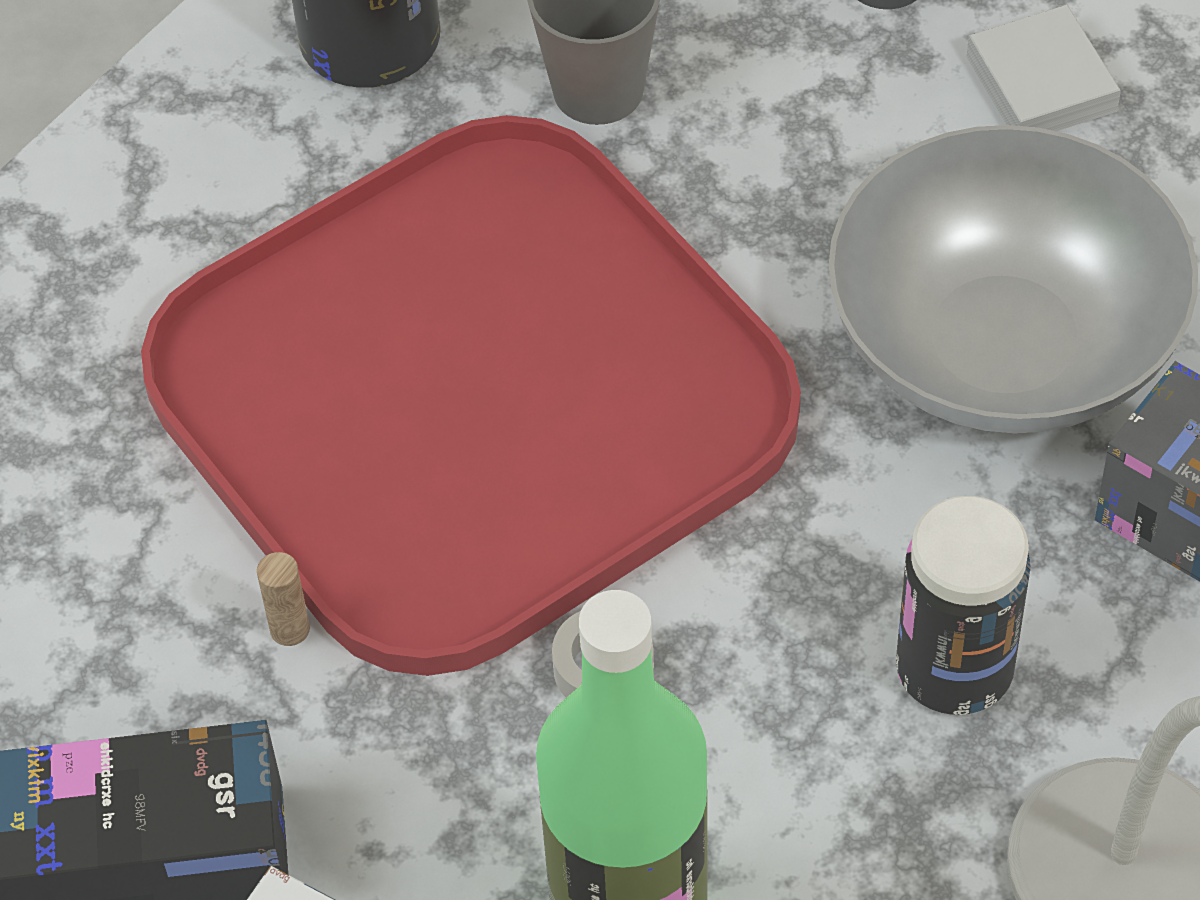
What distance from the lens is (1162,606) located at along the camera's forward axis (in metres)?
1.668

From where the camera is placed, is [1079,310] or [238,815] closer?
[238,815]

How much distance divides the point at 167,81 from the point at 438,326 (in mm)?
248

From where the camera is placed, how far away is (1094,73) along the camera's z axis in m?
1.844

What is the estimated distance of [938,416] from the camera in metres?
1.690

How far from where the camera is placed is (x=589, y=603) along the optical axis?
1328 mm

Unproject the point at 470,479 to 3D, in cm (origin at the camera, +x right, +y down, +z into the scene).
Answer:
(-7.0, 1.6, 172.1)

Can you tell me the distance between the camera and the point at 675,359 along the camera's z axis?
1.761 metres

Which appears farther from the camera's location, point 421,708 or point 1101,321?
point 1101,321

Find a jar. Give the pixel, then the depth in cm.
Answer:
(962, 605), 154.8 cm

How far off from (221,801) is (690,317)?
0.412 meters

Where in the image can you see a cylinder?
[283, 598]

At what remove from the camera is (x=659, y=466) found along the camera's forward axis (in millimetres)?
1722

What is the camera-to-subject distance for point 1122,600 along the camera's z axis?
1671 millimetres

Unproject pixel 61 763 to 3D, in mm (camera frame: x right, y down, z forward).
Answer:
(-262, 152, 1553)

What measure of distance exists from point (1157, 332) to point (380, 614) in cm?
44.6

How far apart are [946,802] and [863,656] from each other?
0.093 metres

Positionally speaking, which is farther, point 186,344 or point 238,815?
point 186,344

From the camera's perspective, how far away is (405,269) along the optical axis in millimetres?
1802
